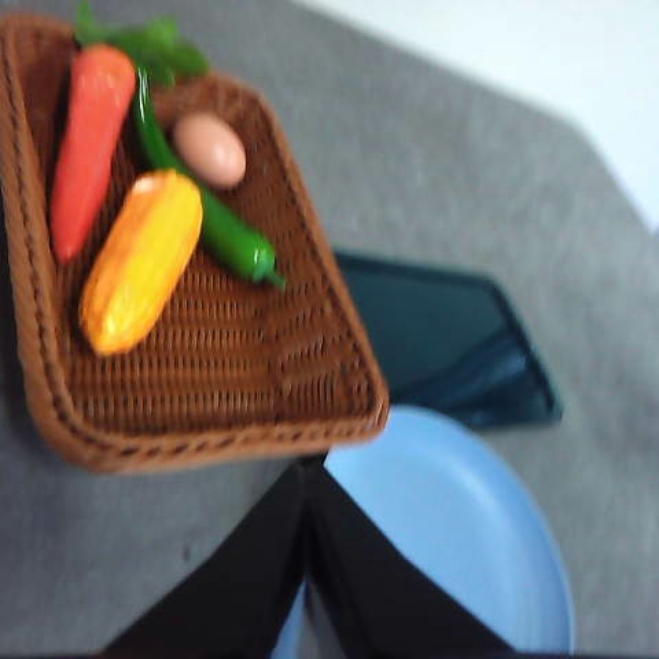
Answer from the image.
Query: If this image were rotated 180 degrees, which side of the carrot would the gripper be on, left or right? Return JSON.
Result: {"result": "left"}
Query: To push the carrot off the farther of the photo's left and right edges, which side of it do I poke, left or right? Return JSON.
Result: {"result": "left"}
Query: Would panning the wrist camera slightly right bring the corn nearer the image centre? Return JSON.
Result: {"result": "no"}
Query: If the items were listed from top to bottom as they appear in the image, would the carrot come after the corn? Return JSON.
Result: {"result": "no"}
